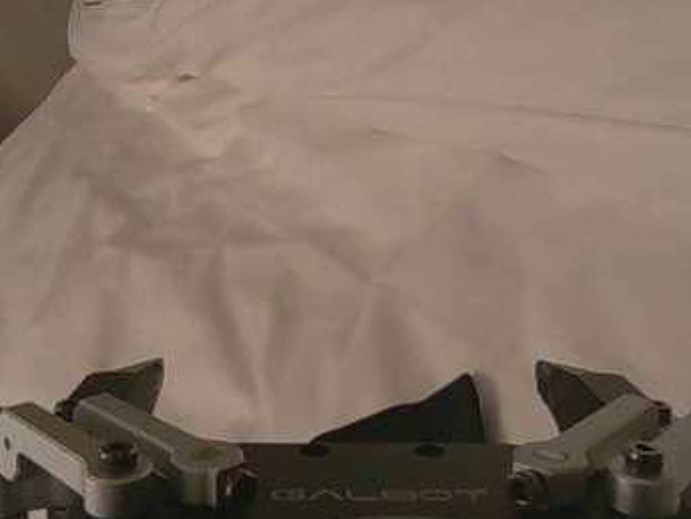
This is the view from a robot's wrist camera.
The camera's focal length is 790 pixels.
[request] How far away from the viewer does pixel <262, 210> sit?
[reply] Estimated at 57.3 centimeters.
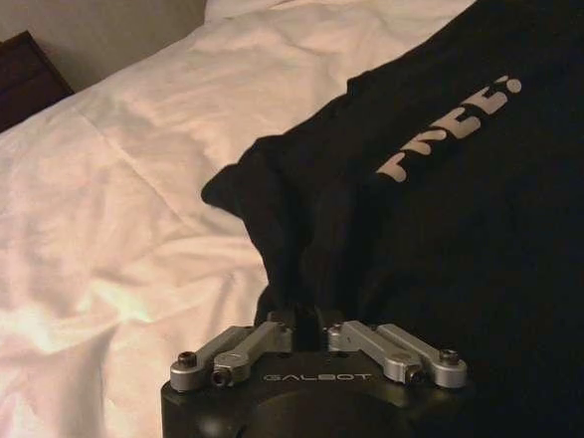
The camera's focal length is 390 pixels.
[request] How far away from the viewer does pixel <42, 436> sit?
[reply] Estimated at 25.5 centimeters.
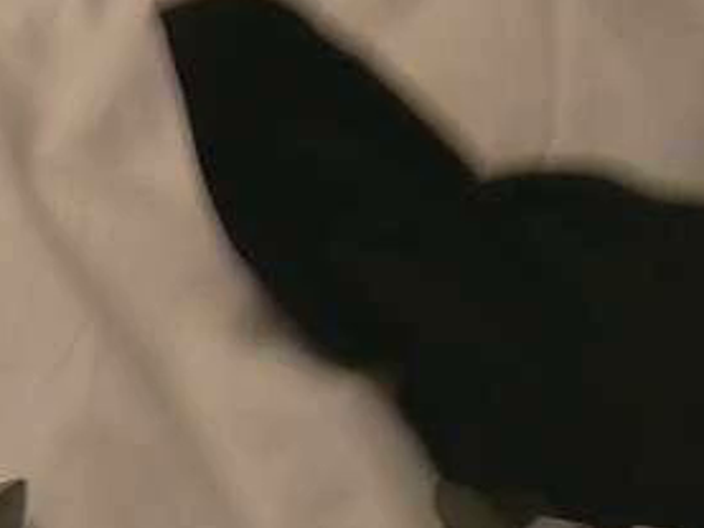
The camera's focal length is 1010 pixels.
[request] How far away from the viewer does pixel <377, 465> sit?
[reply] Estimated at 27.3 centimeters.
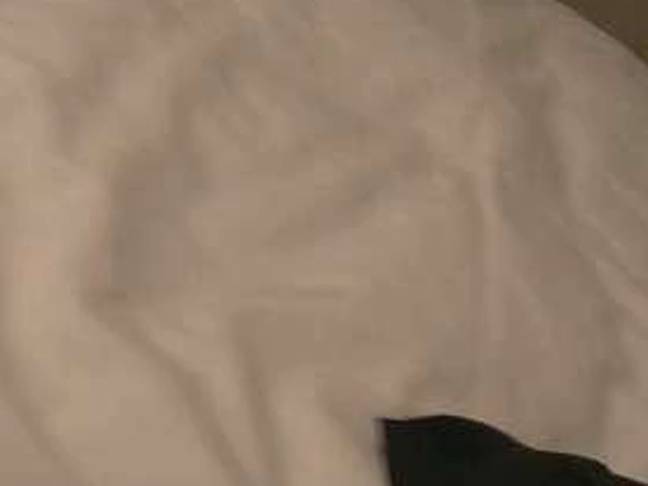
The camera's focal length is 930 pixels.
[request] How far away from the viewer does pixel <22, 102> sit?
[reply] Estimated at 39.6 centimeters.
